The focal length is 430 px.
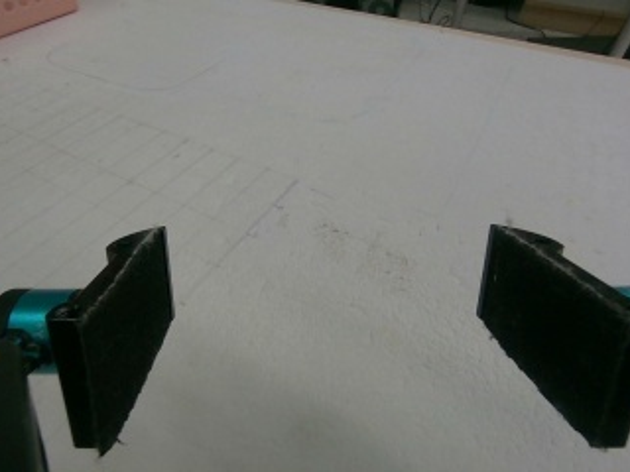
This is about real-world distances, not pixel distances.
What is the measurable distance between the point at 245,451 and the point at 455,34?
394mm

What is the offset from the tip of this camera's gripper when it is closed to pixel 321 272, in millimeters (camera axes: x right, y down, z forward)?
(3, 9, 75)

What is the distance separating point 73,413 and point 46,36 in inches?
17.05

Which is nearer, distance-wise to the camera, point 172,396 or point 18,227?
point 172,396

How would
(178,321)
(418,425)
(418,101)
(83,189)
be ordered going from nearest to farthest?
(418,425)
(178,321)
(83,189)
(418,101)

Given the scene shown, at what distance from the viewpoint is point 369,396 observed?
149 mm

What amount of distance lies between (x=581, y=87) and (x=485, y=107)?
0.279 ft

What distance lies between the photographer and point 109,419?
0.067 meters

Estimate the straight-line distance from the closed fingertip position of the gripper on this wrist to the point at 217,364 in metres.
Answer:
0.067

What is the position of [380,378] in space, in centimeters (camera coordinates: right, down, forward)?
(2.3, 5.1, 15.4)

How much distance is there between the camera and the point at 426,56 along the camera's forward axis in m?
0.359

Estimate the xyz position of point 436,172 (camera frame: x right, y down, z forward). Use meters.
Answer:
(0.067, -0.035, 0.244)

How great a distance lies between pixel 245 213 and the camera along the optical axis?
0.212 meters

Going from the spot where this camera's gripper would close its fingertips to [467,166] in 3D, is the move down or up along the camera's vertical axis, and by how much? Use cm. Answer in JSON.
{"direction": "up", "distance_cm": 4.6}

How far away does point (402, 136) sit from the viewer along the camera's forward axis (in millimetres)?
269

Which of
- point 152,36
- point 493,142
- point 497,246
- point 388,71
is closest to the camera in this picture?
point 497,246

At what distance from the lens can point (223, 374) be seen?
0.494 ft

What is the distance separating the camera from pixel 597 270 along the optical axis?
197mm

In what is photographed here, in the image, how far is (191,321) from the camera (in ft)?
0.543

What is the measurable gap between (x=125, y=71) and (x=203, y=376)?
0.272 m

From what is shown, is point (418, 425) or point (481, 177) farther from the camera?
point (481, 177)

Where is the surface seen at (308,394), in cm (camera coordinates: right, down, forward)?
(-0.3, 5.5, 14.8)

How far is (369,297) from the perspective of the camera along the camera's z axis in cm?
17.9

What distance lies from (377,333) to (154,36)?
13.73 inches

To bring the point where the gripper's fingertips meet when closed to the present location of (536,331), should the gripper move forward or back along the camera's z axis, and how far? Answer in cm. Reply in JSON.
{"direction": "back", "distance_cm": 2.6}

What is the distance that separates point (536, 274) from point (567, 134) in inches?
9.19

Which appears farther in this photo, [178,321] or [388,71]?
[388,71]
